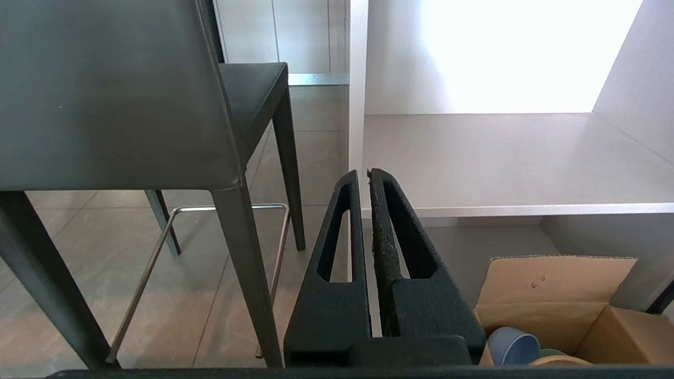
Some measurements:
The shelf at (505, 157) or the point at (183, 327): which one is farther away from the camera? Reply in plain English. Of the shelf at (505, 157) and the point at (183, 327), the one farther from the camera is the point at (183, 327).
